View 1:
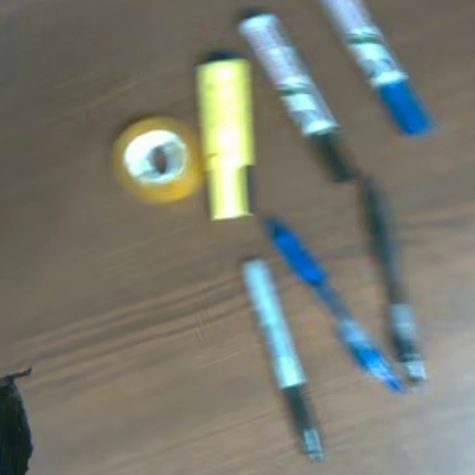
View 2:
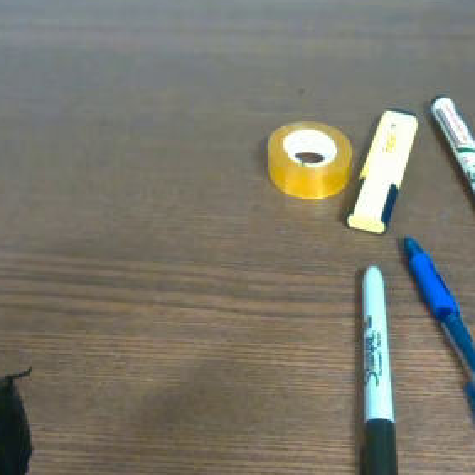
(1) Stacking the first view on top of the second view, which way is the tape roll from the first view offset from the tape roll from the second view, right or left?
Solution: left
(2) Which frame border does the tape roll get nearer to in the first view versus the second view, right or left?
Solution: left
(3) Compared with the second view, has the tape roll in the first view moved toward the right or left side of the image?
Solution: left
